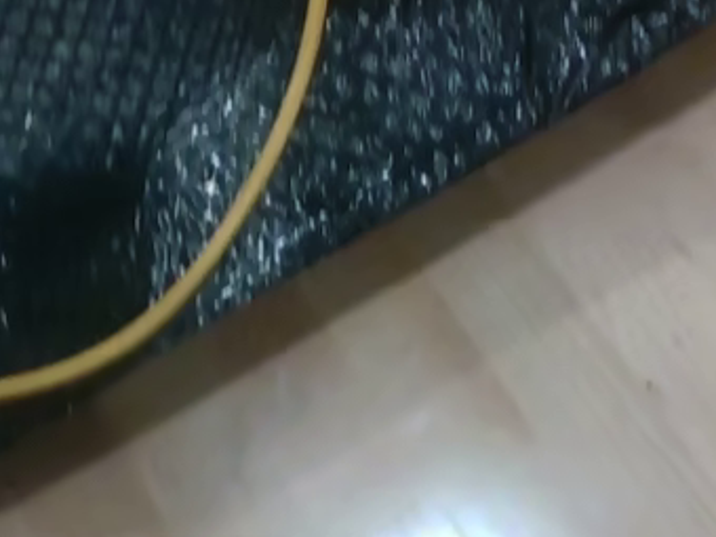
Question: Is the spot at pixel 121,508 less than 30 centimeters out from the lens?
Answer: nope

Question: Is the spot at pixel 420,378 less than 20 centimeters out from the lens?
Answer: nope

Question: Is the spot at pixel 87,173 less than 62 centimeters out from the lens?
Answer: yep

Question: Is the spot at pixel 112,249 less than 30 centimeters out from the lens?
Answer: nope

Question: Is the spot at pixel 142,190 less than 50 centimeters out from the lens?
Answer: yep

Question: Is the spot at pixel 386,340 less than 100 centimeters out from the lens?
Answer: yep

